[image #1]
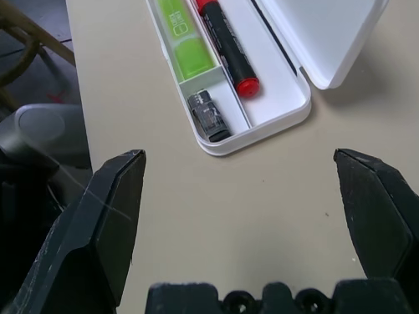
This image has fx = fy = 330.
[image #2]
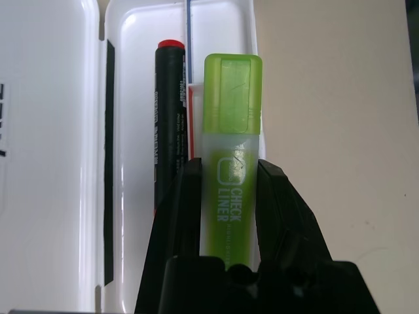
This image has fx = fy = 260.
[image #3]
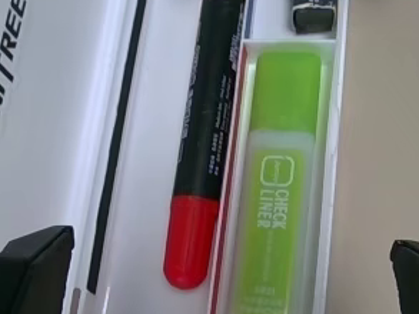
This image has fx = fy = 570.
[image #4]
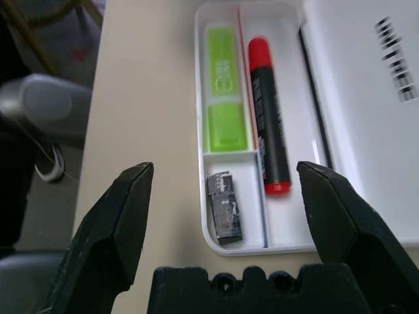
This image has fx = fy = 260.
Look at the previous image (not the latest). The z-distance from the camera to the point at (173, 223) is 20.7 cm.
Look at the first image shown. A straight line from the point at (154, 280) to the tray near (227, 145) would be 9.8 cm long.
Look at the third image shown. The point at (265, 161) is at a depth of 20.9 cm.
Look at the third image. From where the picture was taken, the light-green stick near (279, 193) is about 20.4 cm away.
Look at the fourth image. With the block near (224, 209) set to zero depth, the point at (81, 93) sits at 22.3 cm.
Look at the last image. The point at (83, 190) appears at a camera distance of 17.6 cm.
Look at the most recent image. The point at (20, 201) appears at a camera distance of 31.8 cm.
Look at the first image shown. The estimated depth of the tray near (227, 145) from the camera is 22.5 cm.
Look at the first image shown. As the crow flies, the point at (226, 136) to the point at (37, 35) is 108.5 cm.
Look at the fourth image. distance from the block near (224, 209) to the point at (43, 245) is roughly 95.4 cm
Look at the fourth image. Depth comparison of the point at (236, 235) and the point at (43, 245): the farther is the point at (43, 245).
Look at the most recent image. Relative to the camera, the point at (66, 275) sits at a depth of 6.5 cm.
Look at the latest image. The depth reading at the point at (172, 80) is 20.8 cm.
